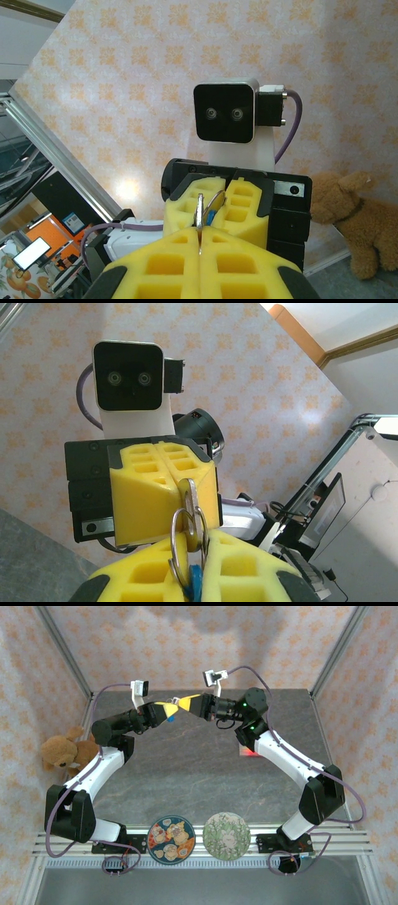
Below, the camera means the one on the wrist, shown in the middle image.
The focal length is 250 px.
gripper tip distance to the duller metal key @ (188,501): 1.8 centimetres
